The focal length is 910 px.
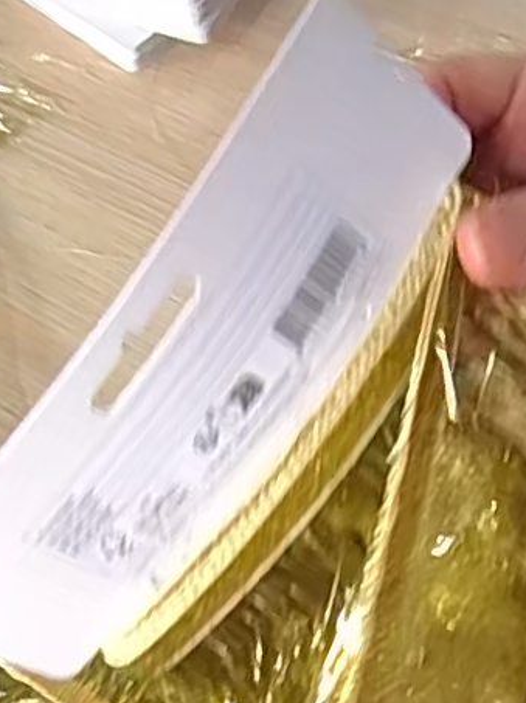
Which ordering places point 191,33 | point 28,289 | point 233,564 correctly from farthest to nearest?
1. point 191,33
2. point 28,289
3. point 233,564

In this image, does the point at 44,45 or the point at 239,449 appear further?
the point at 44,45

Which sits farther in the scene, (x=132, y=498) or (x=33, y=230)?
(x=33, y=230)

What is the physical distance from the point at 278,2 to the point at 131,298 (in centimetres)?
38.8

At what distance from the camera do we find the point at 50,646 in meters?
0.215

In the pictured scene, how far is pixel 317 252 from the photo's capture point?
0.197 meters

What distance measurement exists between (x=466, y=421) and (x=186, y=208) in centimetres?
7.6

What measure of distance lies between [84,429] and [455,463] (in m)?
0.079

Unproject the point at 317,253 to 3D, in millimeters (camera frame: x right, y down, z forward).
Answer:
(12, -21, 197)

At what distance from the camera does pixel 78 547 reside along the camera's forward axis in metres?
0.202

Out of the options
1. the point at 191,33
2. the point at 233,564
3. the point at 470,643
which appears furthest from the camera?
the point at 191,33

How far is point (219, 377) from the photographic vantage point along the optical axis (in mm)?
195

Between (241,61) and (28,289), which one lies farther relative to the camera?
(241,61)

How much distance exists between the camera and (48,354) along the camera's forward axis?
413 mm

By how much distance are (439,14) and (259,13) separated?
10.1 cm

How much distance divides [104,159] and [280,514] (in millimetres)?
310

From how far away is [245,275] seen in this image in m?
0.190

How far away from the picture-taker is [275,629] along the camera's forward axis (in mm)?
220

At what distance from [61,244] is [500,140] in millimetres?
257

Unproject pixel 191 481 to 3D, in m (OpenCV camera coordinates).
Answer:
(-0.016, 0.029, 0.204)

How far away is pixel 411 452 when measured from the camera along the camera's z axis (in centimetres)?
18.9

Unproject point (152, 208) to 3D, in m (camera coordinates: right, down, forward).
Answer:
(-0.054, -0.070, 0.448)

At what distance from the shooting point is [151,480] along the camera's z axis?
20.0cm
